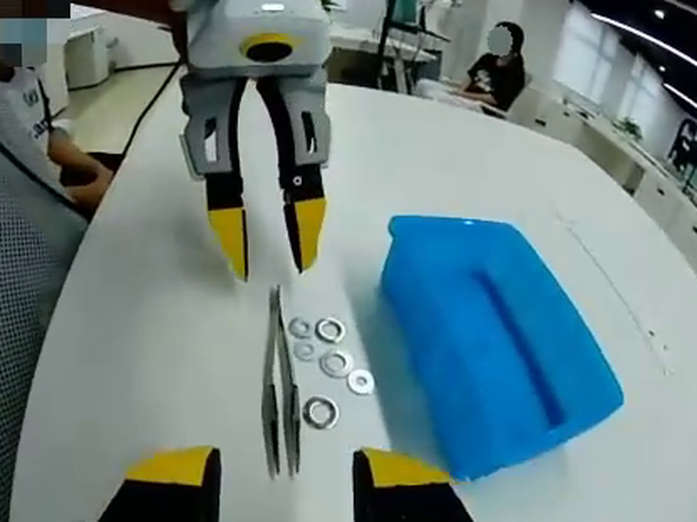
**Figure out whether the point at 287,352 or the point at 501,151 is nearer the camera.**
Going with the point at 287,352.

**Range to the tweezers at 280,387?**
It's roughly 18.2cm from the lens.

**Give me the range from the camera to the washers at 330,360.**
20.3cm.

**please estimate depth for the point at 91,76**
281.8cm.

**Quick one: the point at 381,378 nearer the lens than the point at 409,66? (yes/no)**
yes

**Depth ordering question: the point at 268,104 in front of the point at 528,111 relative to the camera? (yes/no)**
yes

